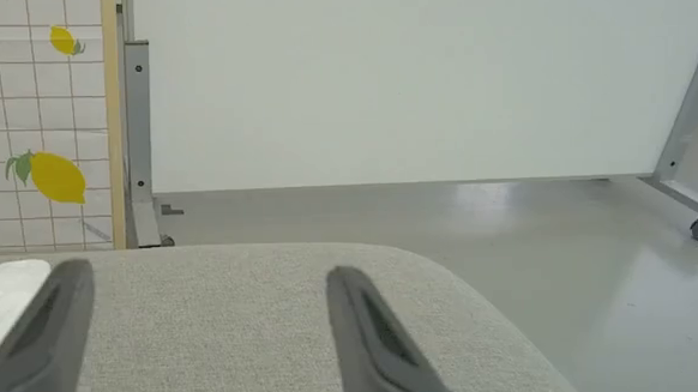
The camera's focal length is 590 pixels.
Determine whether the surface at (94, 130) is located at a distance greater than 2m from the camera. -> No
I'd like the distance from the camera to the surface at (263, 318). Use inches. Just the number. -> 15.0
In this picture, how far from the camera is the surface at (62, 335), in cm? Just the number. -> 8.1
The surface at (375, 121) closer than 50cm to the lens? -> No
